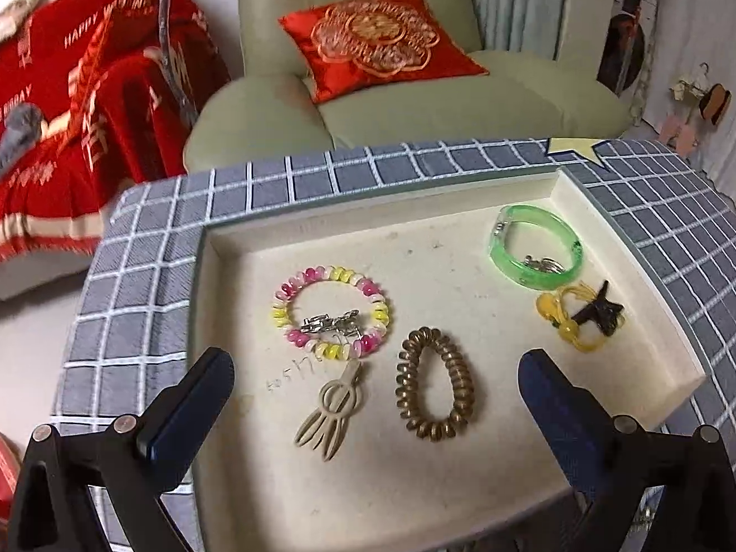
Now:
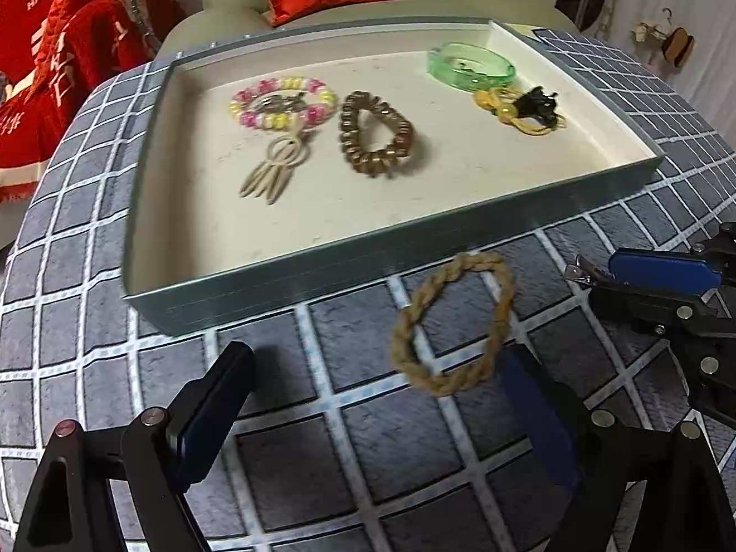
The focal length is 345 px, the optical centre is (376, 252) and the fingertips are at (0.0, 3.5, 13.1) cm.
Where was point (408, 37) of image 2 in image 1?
[467, 195]
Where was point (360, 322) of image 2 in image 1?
out of view
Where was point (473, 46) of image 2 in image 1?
[536, 209]
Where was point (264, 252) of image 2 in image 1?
[323, 513]
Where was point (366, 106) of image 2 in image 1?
[427, 344]
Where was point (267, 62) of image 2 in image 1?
[312, 227]
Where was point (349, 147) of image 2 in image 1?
[408, 409]
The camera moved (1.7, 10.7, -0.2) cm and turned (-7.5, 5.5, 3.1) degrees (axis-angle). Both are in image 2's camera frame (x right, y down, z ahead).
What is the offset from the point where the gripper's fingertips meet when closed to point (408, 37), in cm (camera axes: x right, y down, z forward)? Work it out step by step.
Same point in image 1: (467, 195)
Lens distortion: too large to triangulate
Depth ~ 25.5 cm
Right of the camera ~ 2.8 cm
Down from the camera ~ -18.6 cm
From the fingertips = (right, down, depth) - fingertips = (2.8, -18.6, 25.5) - (0.0, 3.5, 13.1) = (2.8, -22.1, 12.4) cm
Between the fingers? no
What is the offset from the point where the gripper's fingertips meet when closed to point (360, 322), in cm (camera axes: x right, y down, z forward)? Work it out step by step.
Same point in image 1: out of view, so can't triangulate
Depth ~ 13.0 cm
Right of the camera = (x - centre x) * depth / focal length = (360 - 376) * 13.0 / 345 = -0.6 cm
Down from the camera = (y - centre y) * depth / focal length = (322 - 252) * 13.0 / 345 = 2.6 cm
From the fingertips = (right, down, depth) - fingertips = (-0.6, 2.6, 13.0) - (0.0, 3.5, 13.1) = (-0.6, -0.9, -0.1) cm
Between the fingers? yes
